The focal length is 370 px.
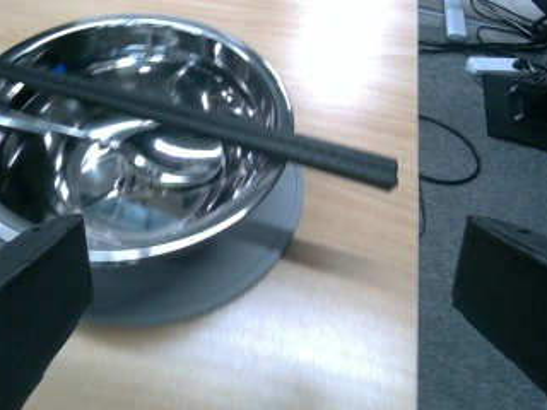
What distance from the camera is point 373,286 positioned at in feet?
0.578

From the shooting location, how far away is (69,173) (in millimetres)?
171

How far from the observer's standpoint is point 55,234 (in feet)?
0.222

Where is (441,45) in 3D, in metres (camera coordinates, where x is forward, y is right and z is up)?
(1.454, 0.626, 0.600)

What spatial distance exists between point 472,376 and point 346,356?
80.4 cm

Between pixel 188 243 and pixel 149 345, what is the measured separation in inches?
2.22

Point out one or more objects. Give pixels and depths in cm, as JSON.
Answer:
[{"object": "black rod", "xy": [134, 106], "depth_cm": 13.8}]

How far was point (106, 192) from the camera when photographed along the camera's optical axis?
175mm

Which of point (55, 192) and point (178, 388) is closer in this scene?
point (178, 388)

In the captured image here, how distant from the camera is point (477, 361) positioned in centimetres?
82.3

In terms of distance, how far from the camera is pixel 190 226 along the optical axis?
0.125 m

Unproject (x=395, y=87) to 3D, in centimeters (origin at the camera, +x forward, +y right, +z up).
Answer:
(25.9, 8.1, 7.9)

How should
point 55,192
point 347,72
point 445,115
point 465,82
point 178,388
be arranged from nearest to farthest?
point 178,388, point 55,192, point 347,72, point 445,115, point 465,82

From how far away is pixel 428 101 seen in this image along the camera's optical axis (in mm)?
1266

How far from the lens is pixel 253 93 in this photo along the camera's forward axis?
0.574 ft

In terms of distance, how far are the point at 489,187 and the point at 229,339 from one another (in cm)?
113.3

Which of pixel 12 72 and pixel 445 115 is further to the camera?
pixel 445 115

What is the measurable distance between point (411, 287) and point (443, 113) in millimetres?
1212
